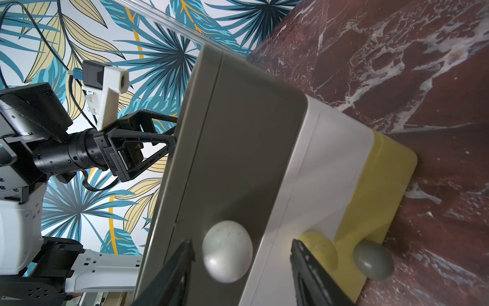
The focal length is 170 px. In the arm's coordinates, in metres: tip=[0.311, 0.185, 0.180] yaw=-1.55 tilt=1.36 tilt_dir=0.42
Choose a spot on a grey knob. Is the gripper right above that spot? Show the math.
Grey knob: pixel (372, 258)
Going straight down, the gripper lands at: (241, 248)
Gap right in the image ~ 0.001 m
Gap up in the image ~ 0.004 m
Image right, in the arm's axes = (cos(yaw), sin(yaw)) = (cos(-1.55), sin(-1.55)) = (0.021, -1.000)
Image up, in the arm's axes = (-sin(yaw), cos(yaw)) = (1.000, 0.021)
Move = gap right * image right + gap up * image up = 0.001 * (0.021, -1.000) + 0.004 * (1.000, 0.021) = (0.004, -0.001) m
New position = tip + move = (0.311, 0.185) + (0.004, -0.001) = (0.315, 0.184) m
Distance to move = sqrt(0.004**2 + (-0.001)**2) = 0.004 m
Lined up (within 0.02 m)? 0.004 < 0.02, so yes
